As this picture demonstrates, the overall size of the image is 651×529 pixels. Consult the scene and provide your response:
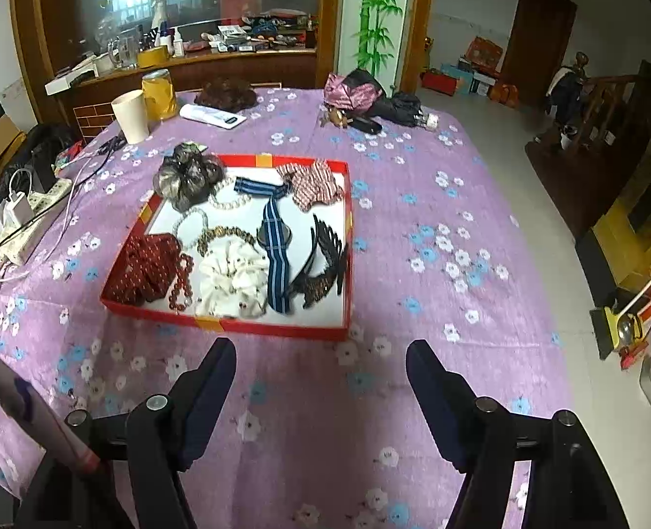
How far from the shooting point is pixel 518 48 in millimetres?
2674

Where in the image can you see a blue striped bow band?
(274, 240)

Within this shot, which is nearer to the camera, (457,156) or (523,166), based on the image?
(457,156)

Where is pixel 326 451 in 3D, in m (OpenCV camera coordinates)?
(0.001, 0.154, 0.213)

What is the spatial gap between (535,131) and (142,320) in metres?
3.981

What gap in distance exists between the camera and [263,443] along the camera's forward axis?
212mm

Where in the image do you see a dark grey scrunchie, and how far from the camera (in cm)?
(186, 176), 35.9 cm

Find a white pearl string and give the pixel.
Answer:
[223,201]

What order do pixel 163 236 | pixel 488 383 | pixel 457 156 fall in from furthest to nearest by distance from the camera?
1. pixel 457 156
2. pixel 163 236
3. pixel 488 383

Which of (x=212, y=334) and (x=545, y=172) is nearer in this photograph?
(x=212, y=334)

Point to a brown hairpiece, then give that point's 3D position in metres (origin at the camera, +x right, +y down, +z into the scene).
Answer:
(225,93), at (-0.215, -0.369, 0.546)

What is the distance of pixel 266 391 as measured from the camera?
0.243 meters

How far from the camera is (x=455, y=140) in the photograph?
563 mm

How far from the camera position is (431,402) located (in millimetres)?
84

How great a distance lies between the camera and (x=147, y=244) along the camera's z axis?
29.2 centimetres

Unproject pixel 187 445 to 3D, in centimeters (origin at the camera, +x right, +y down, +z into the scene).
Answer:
(-3.6, 4.7, 6.2)

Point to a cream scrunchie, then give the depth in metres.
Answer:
(232,276), 0.282 metres

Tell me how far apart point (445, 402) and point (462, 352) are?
230mm

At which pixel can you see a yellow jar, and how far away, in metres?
(160,93), 0.509 metres

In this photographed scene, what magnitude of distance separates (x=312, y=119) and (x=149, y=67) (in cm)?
63.7

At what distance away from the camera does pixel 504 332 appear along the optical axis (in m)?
0.287

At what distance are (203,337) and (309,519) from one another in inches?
7.67

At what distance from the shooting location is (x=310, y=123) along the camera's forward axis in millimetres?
555
